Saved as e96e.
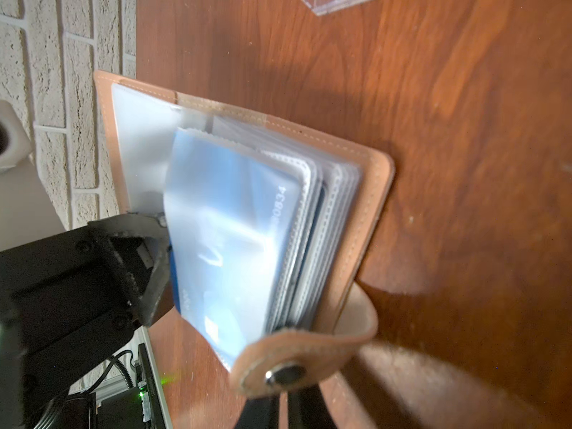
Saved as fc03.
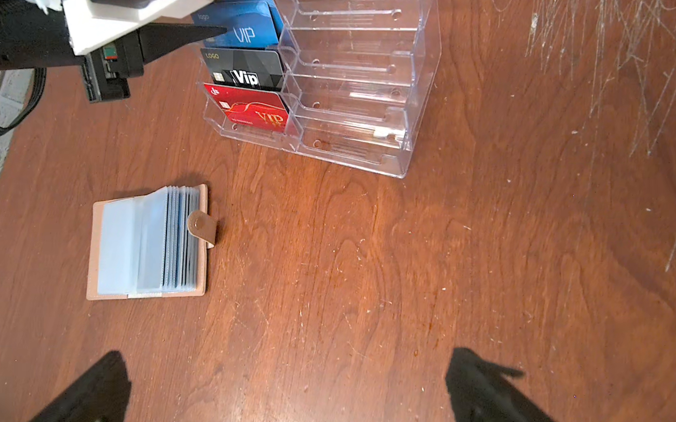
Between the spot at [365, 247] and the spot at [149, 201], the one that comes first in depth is the spot at [365, 247].
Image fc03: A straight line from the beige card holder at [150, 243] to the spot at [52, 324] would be 9.0 inches long.
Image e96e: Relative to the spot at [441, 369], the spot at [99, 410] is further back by 12.5 inches.
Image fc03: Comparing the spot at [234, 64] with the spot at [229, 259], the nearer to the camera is the spot at [234, 64].
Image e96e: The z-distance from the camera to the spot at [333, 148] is 3.3 inches.
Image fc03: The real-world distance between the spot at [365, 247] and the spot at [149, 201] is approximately 8.8 inches.
